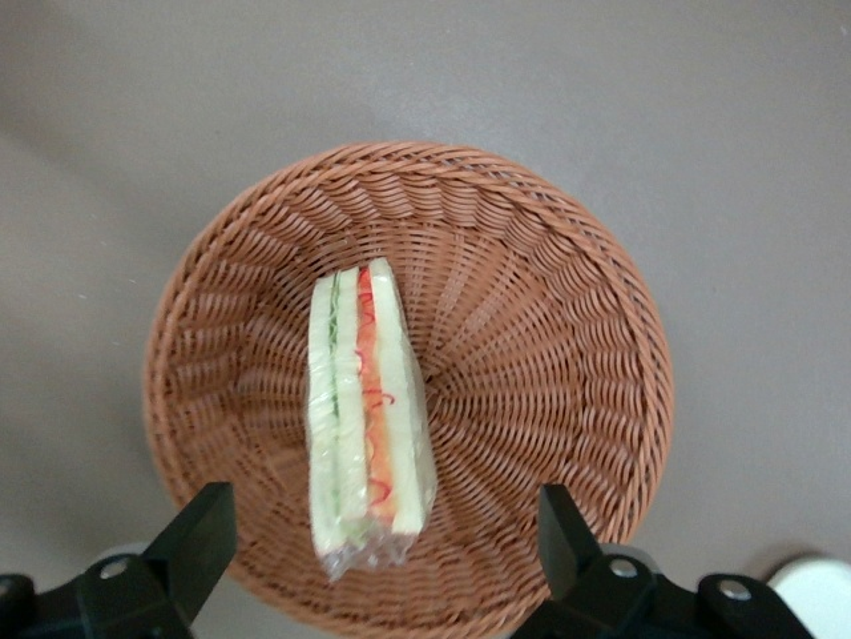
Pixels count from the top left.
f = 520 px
Input: How much more forward travel do the fingers need to be level with the sandwich at 366,414?
Output: about 0.078 metres
Input: Please state the horizontal and vertical adjustment that aligns the gripper's axis with the basket at 559,334.
Output: right: 0.093 metres and up: 0.021 metres
Input: Should the end effector go left or right so it's aligned with the sandwich at 366,414?
Output: left
